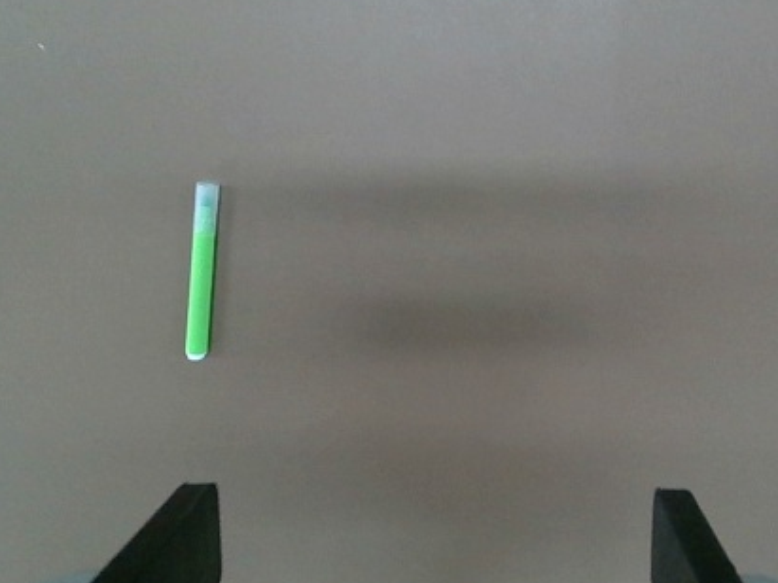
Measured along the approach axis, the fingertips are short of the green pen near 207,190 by 0.356m.
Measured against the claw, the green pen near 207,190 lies left.
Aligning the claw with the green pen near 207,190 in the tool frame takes 0.185m to the left and 0.056m up.
